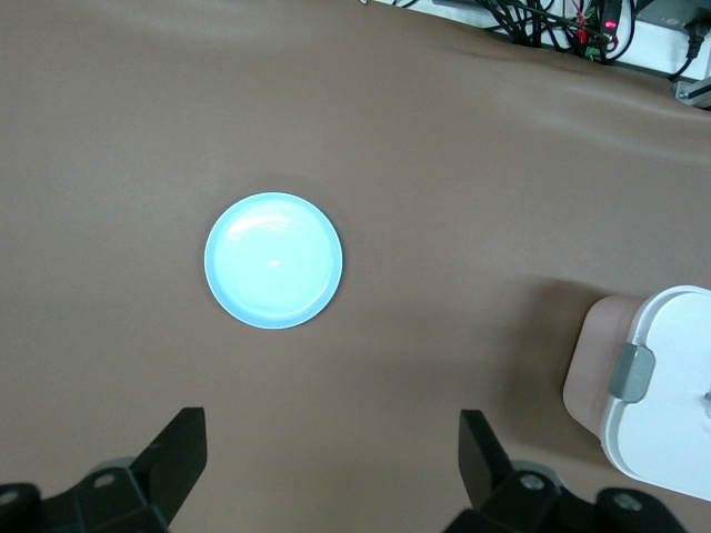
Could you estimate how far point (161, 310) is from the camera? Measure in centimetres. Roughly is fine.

Maybe 59 centimetres.

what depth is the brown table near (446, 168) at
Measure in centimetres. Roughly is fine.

It's about 62 centimetres away.

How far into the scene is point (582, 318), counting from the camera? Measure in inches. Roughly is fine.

The camera is 26 inches from point (582, 318).

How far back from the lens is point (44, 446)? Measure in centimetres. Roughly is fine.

Roughly 58 centimetres.

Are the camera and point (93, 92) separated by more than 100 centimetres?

no

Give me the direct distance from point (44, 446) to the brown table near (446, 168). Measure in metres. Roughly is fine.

I'd say 0.68 metres.

